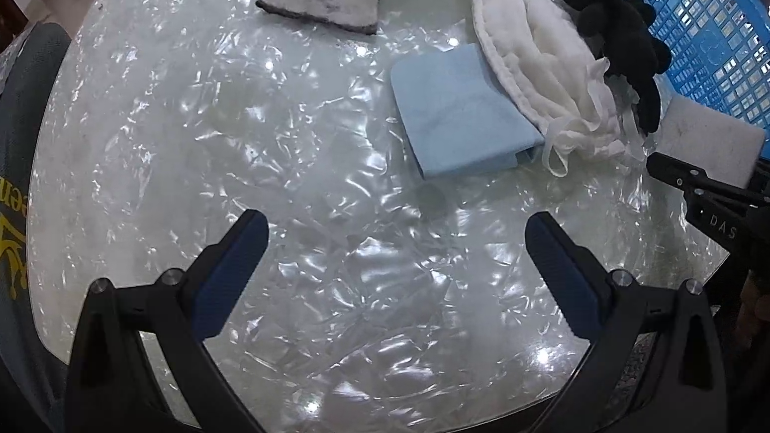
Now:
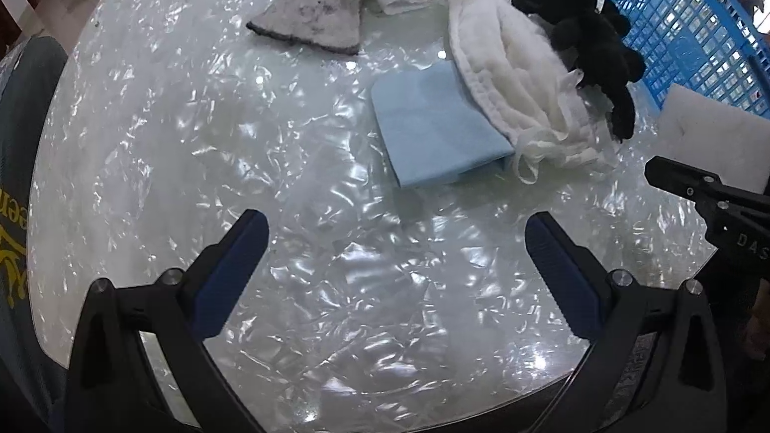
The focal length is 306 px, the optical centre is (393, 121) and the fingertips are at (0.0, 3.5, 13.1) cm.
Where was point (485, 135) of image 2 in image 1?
[513, 123]
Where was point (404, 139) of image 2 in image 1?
[427, 125]
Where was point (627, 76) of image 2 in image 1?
[655, 67]
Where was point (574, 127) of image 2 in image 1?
[604, 117]
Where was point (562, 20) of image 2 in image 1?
[588, 6]
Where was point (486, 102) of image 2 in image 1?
[514, 88]
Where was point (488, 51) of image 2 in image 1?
[514, 34]
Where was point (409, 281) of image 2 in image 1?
[429, 280]
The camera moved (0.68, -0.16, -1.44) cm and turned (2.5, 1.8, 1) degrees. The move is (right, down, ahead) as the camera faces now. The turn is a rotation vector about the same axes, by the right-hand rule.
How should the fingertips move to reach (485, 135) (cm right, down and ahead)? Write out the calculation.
Match in image 1: (513, 123)
Lens distortion: too large to triangulate
Estimated depth ≈ 18.0 cm
Right of the camera = (x - centre x) * depth / focal length = (485 - 393) * 18.0 / 306 = 5.4 cm
Down from the camera = (y - centre y) * depth / focal length = (135 - 121) * 18.0 / 306 = 0.8 cm
Offset = (right, down, depth) - fingertips = (5.4, 0.8, 18.0) - (0.0, 3.5, 13.1) = (5.4, -2.7, 4.9) cm
Would the fingertips close on that exact spot? no
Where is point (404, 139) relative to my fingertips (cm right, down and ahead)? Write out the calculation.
Match in image 1: (427, 125)
Lens distortion: small
Without the rotation = (427, 125) rotated by (-2.5, -1.8, -1) degrees = (418, 138)
Shift in x = 418 - 404 = 14 px
Pixels from centre = 418 - 393 = 25 px
Depth = (focal length * move right - pixels from centre * move ahead) / shift = (306 * 0.68 - 25 * (-1.44)) / 14 = (208.08 - (-36)) / 14 = 244.08 / 14 = 17.4 cm
Right of the camera = (x - centre x) * depth / focal length = (404 - 393) * 17.4 / 306 = 0.6 cm
Down from the camera = (y - centre y) * depth / focal length = (139 - 121) * 17.4 / 306 = 1.0 cm
Offset = (right, down, depth) - fingertips = (0.6, 1.0, 17.4) - (0.0, 3.5, 13.1) = (0.6, -2.5, 4.3) cm
Would the fingertips close on that exact spot? no
